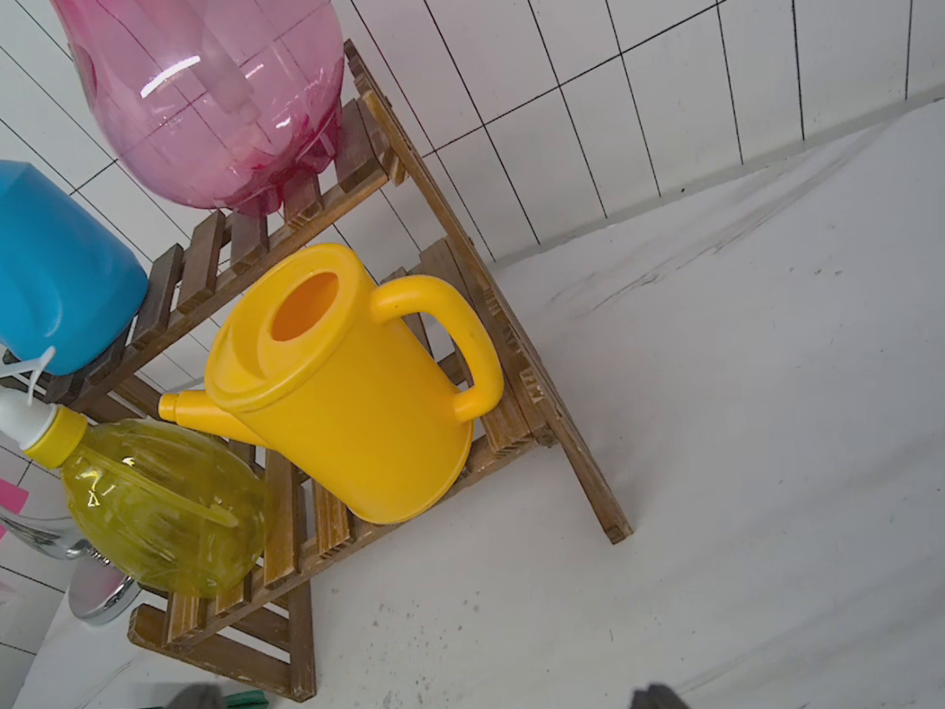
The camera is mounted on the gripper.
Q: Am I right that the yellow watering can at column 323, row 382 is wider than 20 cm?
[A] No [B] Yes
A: A
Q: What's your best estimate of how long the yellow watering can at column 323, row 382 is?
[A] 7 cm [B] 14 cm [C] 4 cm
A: B
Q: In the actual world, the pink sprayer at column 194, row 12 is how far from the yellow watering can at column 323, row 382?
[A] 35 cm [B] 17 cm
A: B
